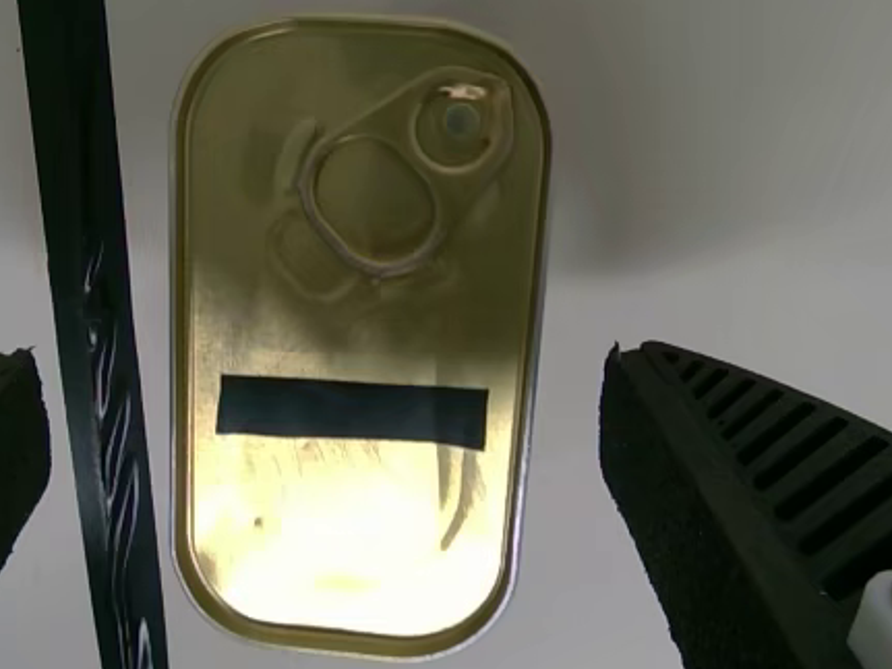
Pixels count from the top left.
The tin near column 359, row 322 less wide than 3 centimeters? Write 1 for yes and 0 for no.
0
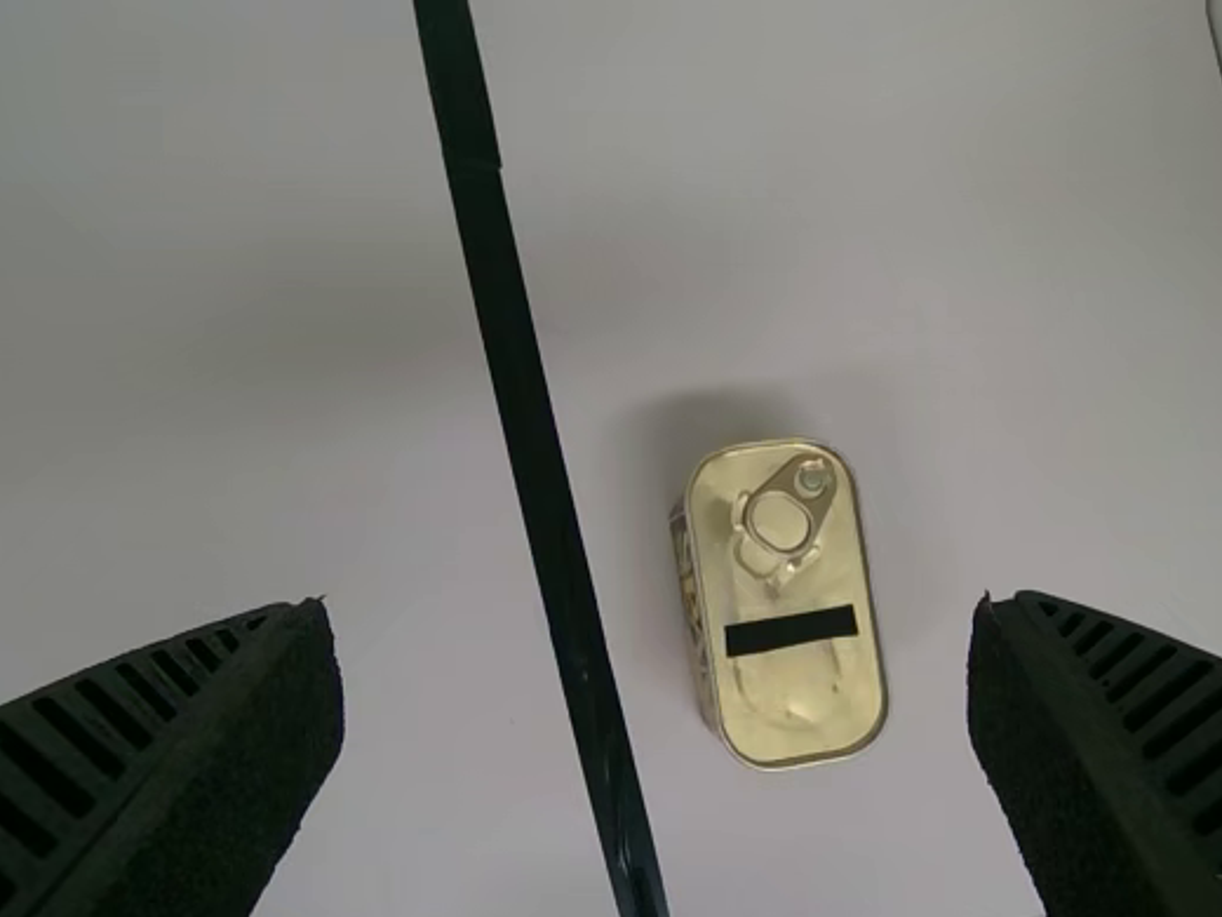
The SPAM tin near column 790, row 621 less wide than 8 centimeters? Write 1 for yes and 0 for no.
1
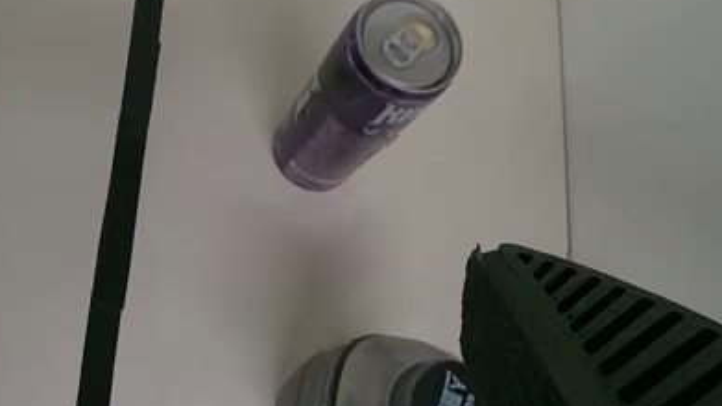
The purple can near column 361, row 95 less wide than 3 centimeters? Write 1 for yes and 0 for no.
0
